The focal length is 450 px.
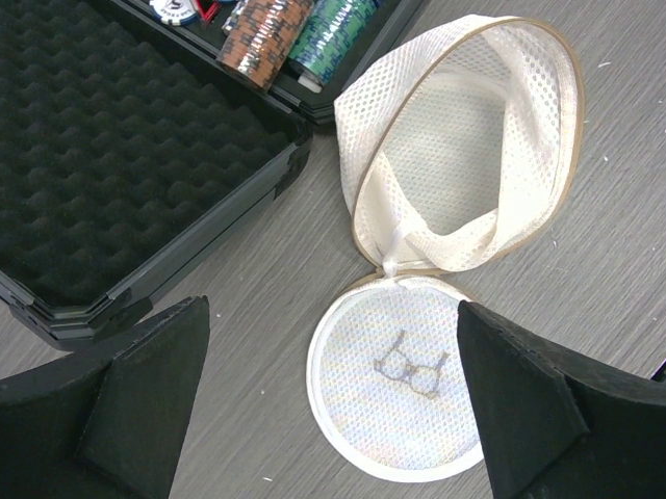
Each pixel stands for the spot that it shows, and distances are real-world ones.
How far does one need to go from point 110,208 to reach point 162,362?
19.1 centimetres

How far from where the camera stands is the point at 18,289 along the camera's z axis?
0.695 feet

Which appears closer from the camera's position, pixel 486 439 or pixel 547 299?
pixel 486 439

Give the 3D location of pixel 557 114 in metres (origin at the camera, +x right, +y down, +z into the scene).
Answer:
(0.138, -0.083, 0.274)

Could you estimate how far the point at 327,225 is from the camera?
1.223 feet

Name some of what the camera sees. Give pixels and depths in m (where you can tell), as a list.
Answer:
- white mesh laundry bag [460, 156]
- open black case [54, 146]: 0.287 m

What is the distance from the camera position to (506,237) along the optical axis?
0.284 metres

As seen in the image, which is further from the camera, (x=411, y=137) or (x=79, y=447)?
(x=411, y=137)

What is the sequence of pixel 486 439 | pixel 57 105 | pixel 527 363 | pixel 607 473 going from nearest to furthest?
pixel 607 473, pixel 527 363, pixel 486 439, pixel 57 105

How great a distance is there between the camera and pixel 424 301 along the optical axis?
14.00 inches

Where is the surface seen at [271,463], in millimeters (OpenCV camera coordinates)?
(-50, 173, 362)

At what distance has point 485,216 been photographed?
0.288m

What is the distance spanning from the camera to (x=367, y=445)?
0.349 meters

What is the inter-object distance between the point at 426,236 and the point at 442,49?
0.110 m

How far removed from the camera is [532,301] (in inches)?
13.63

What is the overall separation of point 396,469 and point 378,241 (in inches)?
6.94

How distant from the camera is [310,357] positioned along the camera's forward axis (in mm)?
355

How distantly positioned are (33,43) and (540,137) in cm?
36.7
